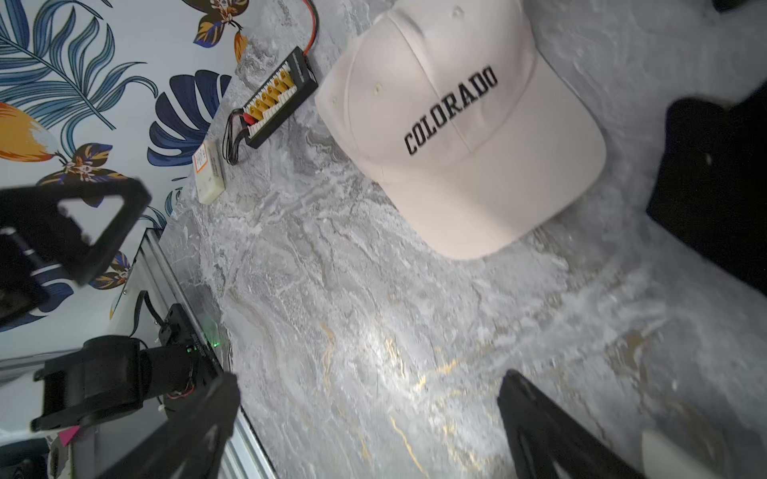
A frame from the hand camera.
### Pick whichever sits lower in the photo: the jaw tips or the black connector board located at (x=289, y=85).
In the photo, the jaw tips appear lower than the black connector board located at (x=289, y=85).

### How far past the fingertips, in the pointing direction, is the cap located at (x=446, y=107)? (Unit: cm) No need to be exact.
The forward distance from the fingertips along the tool axis to the cap located at (x=446, y=107) is 16 cm.

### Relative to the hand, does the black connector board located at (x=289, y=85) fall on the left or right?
Aligning the TCP with the black connector board located at (x=289, y=85) requires a shift to the left.

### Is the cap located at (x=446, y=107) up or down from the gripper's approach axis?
In the gripper frame, the vertical direction toward the cap located at (x=446, y=107) is up.

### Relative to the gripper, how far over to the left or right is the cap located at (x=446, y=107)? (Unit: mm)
Laterally, the cap located at (x=446, y=107) lies away from the gripper tips by 55 mm to the right.

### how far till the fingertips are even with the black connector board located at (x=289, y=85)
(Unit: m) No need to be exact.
Depth-wise, along the approach, the black connector board located at (x=289, y=85) lies in front of the fingers by 0.36 m.

